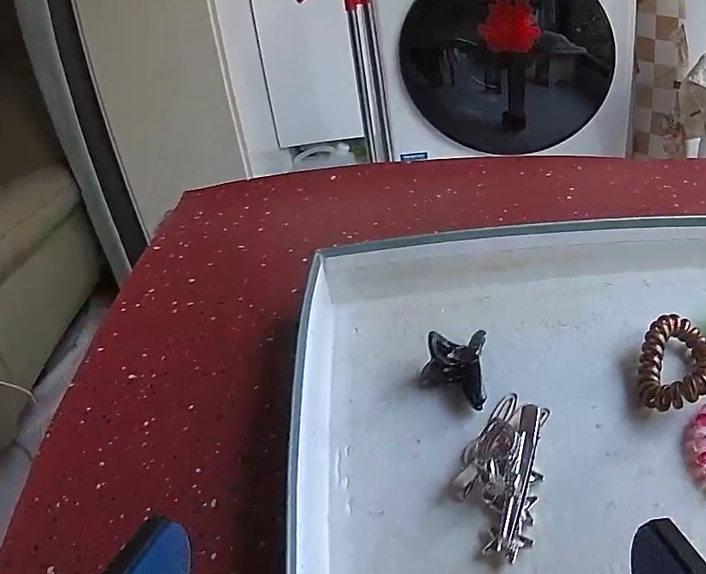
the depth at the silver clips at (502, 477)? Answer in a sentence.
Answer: The camera depth at the silver clips at (502, 477) is 179 millimetres.
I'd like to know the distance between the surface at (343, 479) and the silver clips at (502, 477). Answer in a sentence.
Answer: The segment joining the surface at (343, 479) and the silver clips at (502, 477) has a length of 63 millimetres.
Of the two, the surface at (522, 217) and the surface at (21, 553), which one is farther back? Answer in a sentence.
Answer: Of the surface at (522, 217) and the surface at (21, 553), the one farther from the camera is the surface at (522, 217).
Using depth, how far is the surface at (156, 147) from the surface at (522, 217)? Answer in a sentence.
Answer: A string stretched from the surface at (156, 147) to the surface at (522, 217) would measure 826 millimetres.
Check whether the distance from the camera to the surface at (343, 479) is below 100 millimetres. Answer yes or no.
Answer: no
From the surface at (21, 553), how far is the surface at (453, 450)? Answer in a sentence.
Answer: The distance of the surface at (21, 553) from the surface at (453, 450) is about 211 millimetres.
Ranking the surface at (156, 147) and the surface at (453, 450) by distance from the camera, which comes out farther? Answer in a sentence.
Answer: Seen from the camera, of the surface at (156, 147) and the surface at (453, 450) the further one is the surface at (156, 147).
